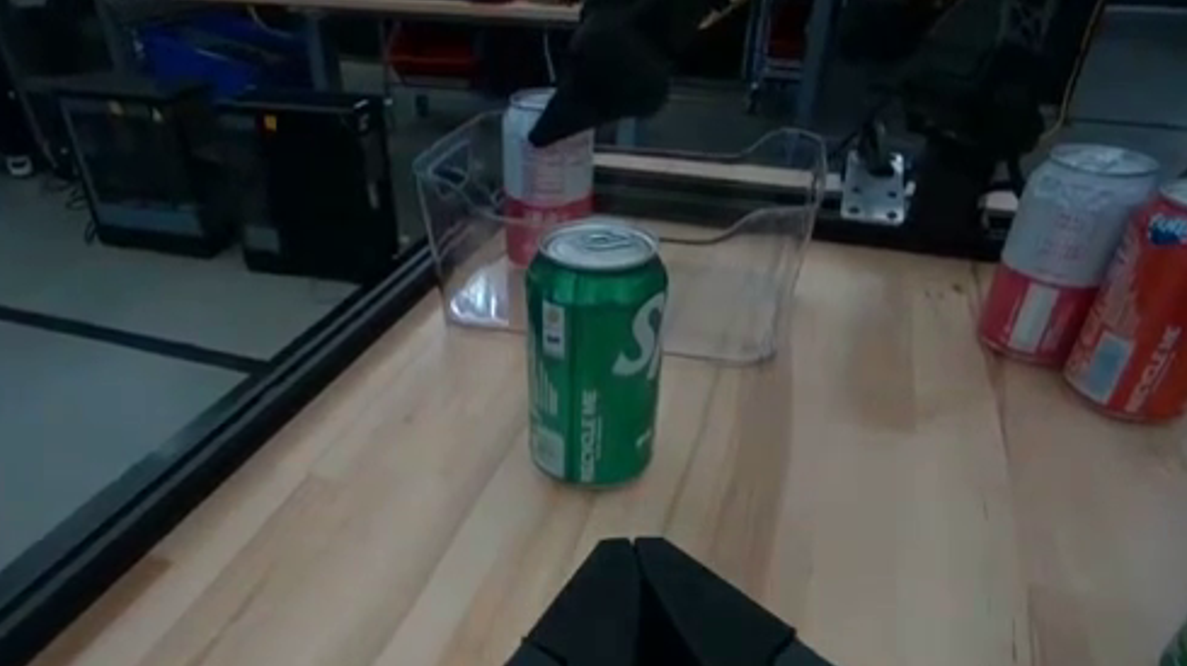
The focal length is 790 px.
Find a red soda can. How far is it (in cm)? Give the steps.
Location: (1093, 180)
Opposite edges: (1015, 223), (1105, 270)
Span in pixels = sqrt((1105 - 1015)^2 + (270 - 223)^2) = 102 px
Real span ≈ 5.6 cm
Depth = focal length * real span / span in pixels = 790 * 5.6 / 102 = 43.4 cm
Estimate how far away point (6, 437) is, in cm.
189.8
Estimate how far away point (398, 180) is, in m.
2.905
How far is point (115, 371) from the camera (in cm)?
213.5
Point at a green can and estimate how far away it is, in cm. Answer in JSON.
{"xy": [599, 272], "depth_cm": 33.1}
